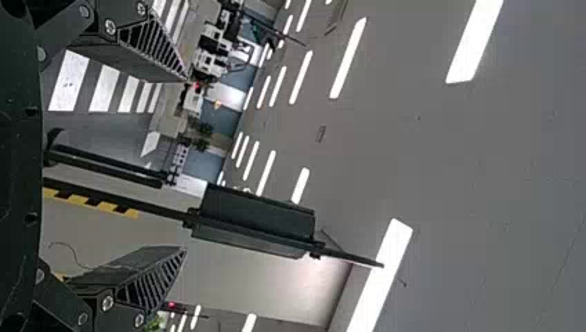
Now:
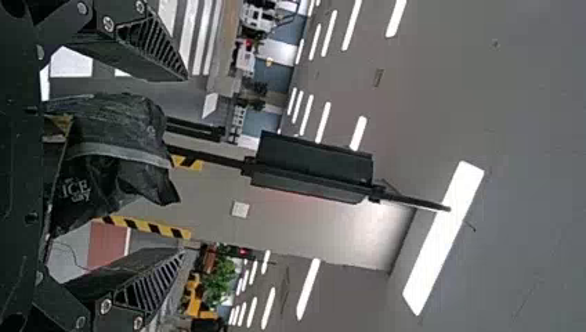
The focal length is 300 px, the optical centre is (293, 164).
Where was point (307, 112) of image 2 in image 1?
[252, 158]
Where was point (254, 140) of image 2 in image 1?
[195, 181]
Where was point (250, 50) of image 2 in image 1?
[199, 92]
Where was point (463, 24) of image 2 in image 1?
[395, 98]
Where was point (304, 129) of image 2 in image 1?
[248, 175]
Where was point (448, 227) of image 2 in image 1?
[381, 282]
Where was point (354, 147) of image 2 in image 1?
[296, 199]
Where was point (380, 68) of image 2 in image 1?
[323, 125]
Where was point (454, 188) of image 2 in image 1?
[386, 245]
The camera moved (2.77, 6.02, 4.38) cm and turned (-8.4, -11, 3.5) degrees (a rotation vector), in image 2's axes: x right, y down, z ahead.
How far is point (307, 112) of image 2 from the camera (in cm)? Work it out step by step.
In image 1: (252, 158)
Lens distortion: small
Without the rotation = (252, 158) rotated by (8.4, 11, -3.5) degrees = (308, 114)
Parallax in y = 114 − 112 = 2 px, too small to triangulate
Depth ≈ 836.2 cm
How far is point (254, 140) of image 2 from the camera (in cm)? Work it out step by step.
In image 1: (195, 181)
Lens distortion: small
Without the rotation = (195, 181) rotated by (8.4, 11, -3.5) degrees = (255, 141)
Parallax in x = 255 − 254 = 1 px, too small to triangulate
Depth ≈ 1132.4 cm
